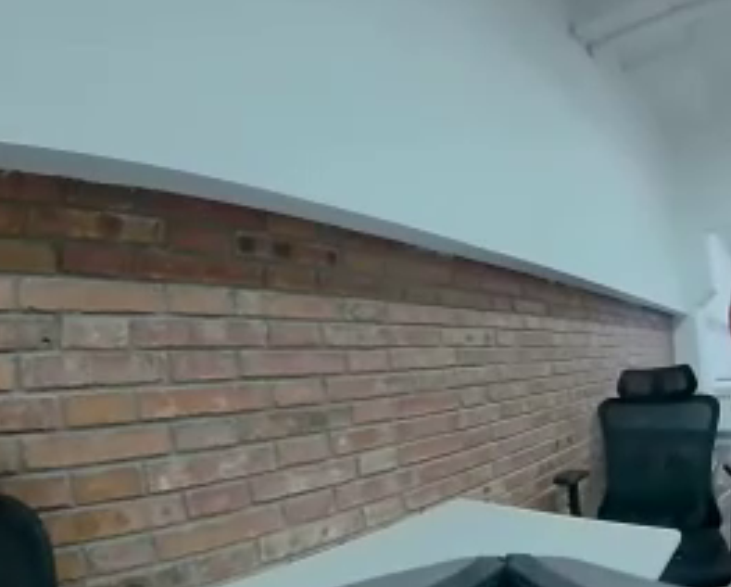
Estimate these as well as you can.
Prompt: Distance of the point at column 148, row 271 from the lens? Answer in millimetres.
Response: around 747 millimetres

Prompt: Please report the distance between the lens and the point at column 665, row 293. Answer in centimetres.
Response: around 225.6 centimetres

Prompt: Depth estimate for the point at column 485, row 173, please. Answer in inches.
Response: around 46.2 inches

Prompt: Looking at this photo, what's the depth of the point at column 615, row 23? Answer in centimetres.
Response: around 180.9 centimetres

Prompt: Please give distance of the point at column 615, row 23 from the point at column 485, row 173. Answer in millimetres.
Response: around 1562 millimetres

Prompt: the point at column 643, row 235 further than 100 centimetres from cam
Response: yes

